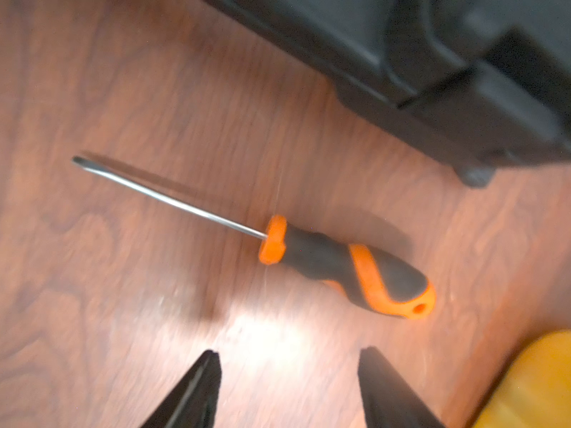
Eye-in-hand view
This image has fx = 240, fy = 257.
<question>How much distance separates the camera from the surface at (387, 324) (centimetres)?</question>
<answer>roughly 13.2 cm</answer>
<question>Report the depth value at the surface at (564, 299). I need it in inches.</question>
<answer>roughly 6.0 in</answer>
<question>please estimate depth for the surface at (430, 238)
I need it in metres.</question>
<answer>roughly 0.127 m</answer>
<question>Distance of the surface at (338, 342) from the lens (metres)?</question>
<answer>roughly 0.128 m</answer>
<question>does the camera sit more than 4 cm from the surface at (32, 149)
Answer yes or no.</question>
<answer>yes</answer>
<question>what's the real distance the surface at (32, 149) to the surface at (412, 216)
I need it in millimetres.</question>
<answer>roughly 165 mm</answer>
